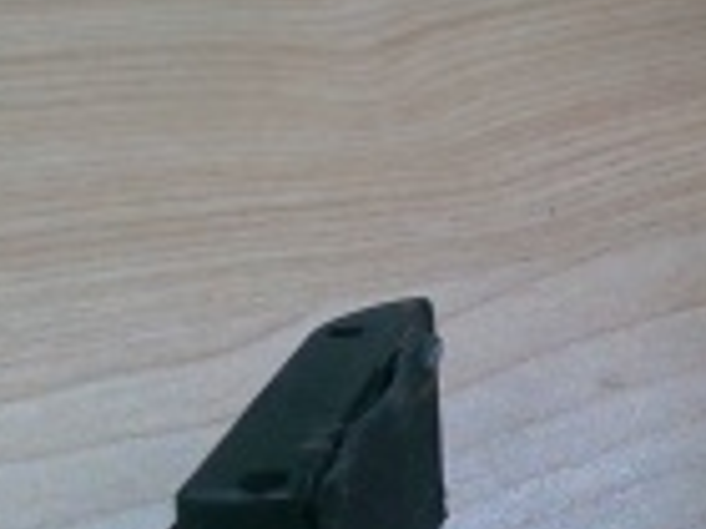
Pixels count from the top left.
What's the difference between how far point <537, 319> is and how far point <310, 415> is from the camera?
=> 0.064 m.
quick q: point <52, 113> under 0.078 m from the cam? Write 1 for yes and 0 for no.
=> 0
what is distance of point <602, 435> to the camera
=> 0.135 m.
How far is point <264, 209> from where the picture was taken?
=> 0.161 m.
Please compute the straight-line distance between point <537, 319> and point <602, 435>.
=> 0.019 m.
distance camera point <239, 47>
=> 0.181 m.
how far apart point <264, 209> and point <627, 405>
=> 0.059 m.
